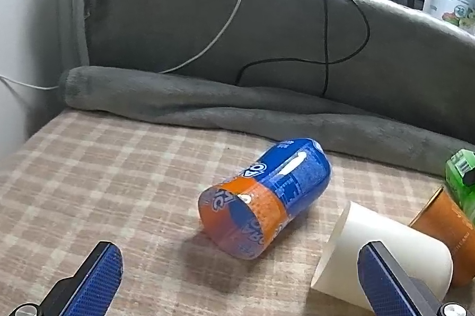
Drawing a vertical divider line midway between the white cup @ column 409, row 251 and the blue-and-orange cup @ column 265, row 195, which side of it is the blue-and-orange cup @ column 265, row 195 on, left or right?
A) right B) left
Answer: B
Numbering the items starting from the image's left edge, which gets number 1, the blue-and-orange cup @ column 265, row 195 or the white cup @ column 409, row 251?
A) the white cup B) the blue-and-orange cup
Answer: B
